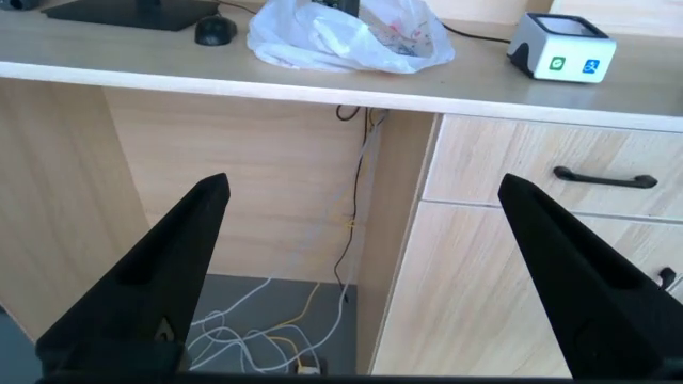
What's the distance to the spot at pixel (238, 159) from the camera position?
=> 98.3cm
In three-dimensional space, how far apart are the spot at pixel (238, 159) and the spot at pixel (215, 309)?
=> 53.2cm
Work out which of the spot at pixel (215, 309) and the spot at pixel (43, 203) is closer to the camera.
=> The spot at pixel (43, 203)
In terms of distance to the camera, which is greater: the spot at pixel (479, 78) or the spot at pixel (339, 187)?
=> The spot at pixel (339, 187)
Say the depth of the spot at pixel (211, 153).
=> 97.6cm
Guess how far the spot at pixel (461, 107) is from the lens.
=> 39.2cm
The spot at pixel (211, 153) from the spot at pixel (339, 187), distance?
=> 37.4cm
